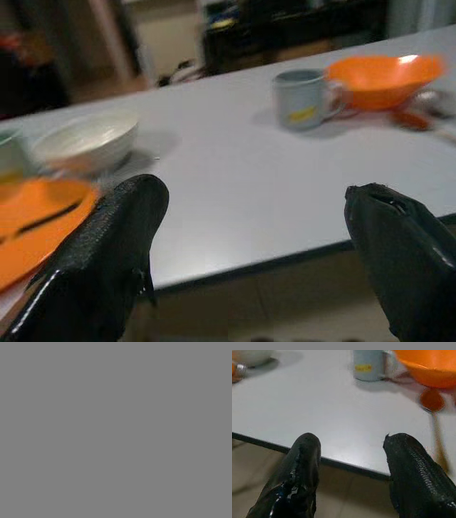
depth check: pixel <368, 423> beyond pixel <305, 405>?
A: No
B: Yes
A: No
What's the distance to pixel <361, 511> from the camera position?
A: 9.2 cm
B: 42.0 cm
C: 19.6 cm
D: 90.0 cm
D: 90.0 cm
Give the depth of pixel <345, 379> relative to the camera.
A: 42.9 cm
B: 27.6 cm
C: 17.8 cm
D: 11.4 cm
A: 42.9 cm
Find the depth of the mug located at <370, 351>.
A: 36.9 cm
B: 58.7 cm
A: 36.9 cm
